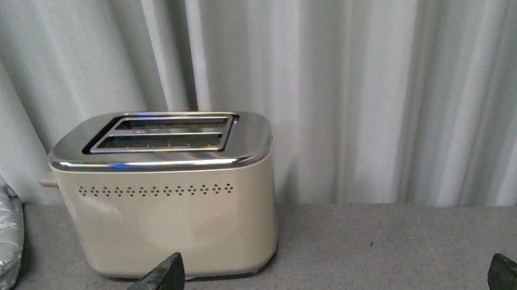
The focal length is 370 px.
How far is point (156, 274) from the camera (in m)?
0.087
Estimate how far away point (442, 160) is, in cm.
61.8
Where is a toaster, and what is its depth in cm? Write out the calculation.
Location: (156, 184)
Opposite edges: (64, 196), (273, 193)
Size in pixels = √((273 - 64)² + (196 - 193)²) = 209 px
Physical size ≈ 23.5 cm
Depth = focal length · physical size / size in pixels = 370 · 23.5 / 209 = 41.6 cm
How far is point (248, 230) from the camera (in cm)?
44.7
